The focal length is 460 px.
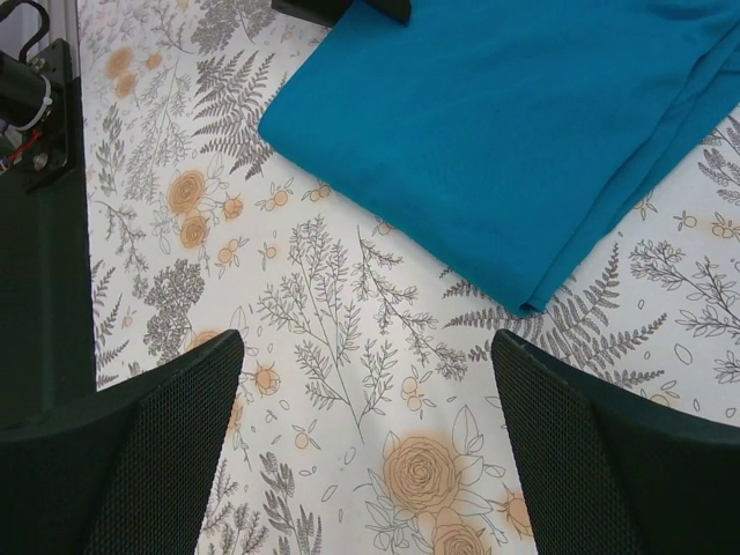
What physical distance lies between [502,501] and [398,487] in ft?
0.183

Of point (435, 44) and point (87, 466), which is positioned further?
point (435, 44)

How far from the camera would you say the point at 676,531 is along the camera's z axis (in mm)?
63

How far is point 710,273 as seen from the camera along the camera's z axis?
0.726ft

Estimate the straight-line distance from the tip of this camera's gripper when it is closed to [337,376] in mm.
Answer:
140

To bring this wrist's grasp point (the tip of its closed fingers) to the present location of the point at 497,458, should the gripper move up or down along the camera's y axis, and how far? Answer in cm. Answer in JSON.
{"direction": "down", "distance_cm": 7.2}

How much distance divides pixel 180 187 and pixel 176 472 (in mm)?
332

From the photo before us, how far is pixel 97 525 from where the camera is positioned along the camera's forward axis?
0.072 metres

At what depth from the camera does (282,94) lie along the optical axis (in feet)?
1.069

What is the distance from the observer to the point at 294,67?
37.3cm

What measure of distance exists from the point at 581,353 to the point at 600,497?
0.553 ft

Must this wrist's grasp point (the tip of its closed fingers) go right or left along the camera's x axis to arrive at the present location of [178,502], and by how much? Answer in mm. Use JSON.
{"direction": "left", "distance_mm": 42}

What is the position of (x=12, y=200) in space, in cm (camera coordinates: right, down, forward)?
(-38.6, -8.8, 48.3)

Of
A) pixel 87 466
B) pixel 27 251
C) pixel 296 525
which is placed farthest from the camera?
pixel 27 251

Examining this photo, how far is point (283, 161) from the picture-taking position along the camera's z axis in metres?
0.348

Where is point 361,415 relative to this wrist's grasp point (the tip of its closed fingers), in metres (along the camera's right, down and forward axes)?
(-0.004, 0.060, 0.120)

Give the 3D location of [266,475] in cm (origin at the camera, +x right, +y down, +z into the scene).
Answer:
(-6.5, 12.1, 28.2)

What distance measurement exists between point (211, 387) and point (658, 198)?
241 millimetres

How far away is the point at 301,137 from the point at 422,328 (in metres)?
0.154

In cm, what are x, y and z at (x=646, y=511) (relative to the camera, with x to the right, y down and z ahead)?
(4.1, 3.4, 6.6)

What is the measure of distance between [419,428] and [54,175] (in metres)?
0.448

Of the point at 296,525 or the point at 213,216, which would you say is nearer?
the point at 296,525

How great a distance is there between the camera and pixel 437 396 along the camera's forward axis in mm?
256

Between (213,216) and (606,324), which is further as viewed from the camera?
(213,216)

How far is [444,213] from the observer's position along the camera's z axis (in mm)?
258

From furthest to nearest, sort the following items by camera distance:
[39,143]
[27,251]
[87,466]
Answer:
1. [39,143]
2. [27,251]
3. [87,466]

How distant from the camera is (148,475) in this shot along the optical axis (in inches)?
3.46
